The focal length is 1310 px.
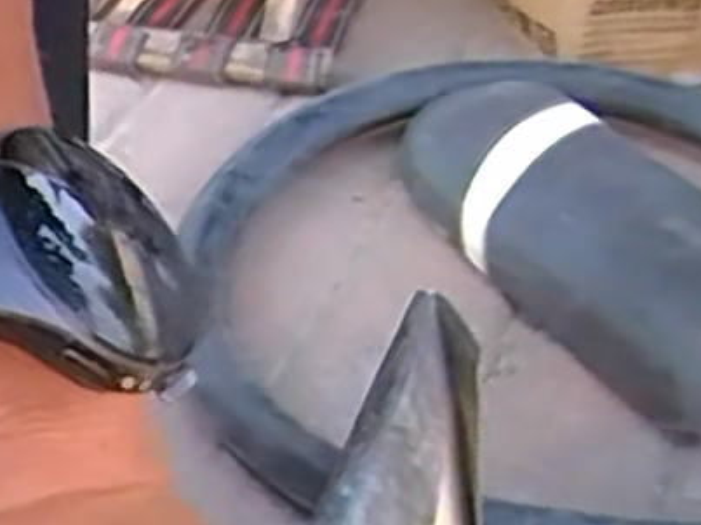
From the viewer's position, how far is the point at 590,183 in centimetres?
77.1

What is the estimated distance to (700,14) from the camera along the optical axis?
0.917 meters

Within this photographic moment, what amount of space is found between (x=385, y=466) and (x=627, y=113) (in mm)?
642

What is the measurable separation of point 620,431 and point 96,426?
49.3 centimetres

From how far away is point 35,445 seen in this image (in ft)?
0.642

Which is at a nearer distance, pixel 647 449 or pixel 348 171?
pixel 647 449

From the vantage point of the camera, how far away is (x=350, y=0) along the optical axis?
105.7cm

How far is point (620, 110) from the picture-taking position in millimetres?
866

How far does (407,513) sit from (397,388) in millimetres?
28

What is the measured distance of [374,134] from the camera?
34.28 inches

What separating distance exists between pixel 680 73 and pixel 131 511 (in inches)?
31.57

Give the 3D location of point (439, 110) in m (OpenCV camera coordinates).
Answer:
(0.058, -0.100, 0.854)

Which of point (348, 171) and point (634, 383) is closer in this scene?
point (634, 383)

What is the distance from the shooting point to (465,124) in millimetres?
844

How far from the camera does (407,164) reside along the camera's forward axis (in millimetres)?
843

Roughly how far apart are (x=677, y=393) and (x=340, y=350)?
18.5cm

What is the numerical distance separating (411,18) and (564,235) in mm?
379

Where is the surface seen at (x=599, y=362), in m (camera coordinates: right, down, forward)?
(0.129, 0.051, 0.686)

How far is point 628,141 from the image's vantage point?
841 mm

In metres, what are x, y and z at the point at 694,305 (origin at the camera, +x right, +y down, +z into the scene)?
(0.176, 0.021, 0.679)
